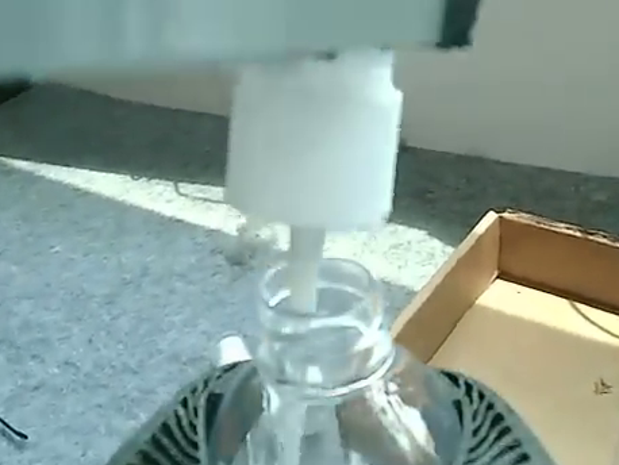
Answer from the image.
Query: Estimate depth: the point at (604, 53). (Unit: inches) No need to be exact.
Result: 15
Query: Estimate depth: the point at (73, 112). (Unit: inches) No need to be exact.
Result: 25
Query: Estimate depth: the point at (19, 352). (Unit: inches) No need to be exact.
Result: 14
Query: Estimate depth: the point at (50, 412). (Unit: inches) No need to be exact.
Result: 12
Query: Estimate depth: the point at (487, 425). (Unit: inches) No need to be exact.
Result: 4
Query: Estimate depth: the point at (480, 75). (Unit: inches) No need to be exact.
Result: 17
